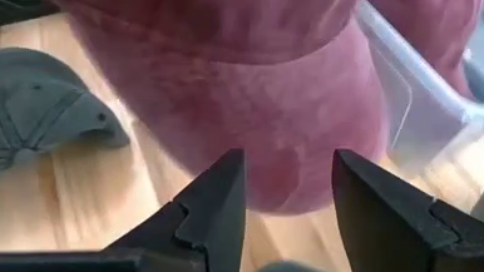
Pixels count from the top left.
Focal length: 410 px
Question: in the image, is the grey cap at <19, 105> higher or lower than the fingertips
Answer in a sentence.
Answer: In the image, the grey cap at <19, 105> appears higher than the fingertips.

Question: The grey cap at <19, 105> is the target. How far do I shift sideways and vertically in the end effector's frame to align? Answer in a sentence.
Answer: Move the gripper 0.222m to the left and 0.080m down.

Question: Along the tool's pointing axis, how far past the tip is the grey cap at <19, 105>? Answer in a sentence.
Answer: That'd be 0.235m.

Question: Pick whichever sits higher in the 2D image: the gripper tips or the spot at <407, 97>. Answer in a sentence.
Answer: In the 2D image, the spot at <407, 97> appears higher than the gripper tips.

